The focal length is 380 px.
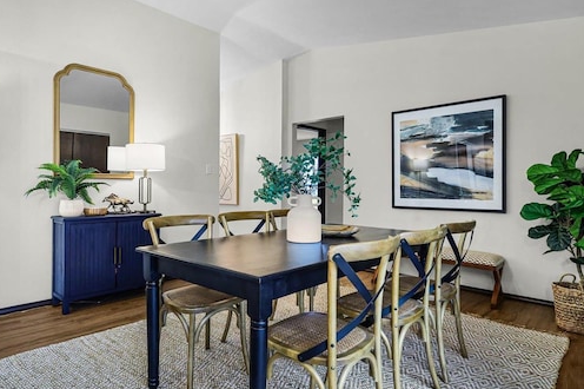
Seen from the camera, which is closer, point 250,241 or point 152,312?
point 152,312

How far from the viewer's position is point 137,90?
384cm

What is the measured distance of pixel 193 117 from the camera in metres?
4.36

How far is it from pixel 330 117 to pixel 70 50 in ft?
9.94

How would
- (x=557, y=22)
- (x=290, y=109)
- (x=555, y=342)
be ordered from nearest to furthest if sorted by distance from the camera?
1. (x=555, y=342)
2. (x=557, y=22)
3. (x=290, y=109)

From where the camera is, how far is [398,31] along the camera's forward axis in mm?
4262

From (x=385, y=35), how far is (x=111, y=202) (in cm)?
342

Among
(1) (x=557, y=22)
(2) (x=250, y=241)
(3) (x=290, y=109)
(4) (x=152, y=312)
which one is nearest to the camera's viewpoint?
(4) (x=152, y=312)

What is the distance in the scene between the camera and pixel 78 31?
11.0 ft

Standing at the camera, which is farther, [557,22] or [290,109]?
[290,109]

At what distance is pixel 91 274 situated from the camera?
3.06 m

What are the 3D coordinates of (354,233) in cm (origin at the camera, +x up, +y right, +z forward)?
(-25, 39, 244)

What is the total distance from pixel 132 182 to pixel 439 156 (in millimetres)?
3217

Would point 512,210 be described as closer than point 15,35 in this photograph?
No

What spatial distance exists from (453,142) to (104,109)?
3.51m

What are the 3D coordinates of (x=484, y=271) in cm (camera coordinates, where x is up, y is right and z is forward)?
(-77, 190, 390)

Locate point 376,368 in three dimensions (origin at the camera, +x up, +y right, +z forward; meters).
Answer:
(-0.70, 0.33, 1.52)

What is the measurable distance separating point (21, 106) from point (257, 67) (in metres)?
3.36

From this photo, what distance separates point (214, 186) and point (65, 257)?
6.46 ft

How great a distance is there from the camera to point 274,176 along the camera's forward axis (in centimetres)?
199

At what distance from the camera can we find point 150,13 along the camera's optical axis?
12.9ft

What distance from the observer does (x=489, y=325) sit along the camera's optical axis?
2.95m

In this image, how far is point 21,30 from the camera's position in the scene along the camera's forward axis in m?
3.00
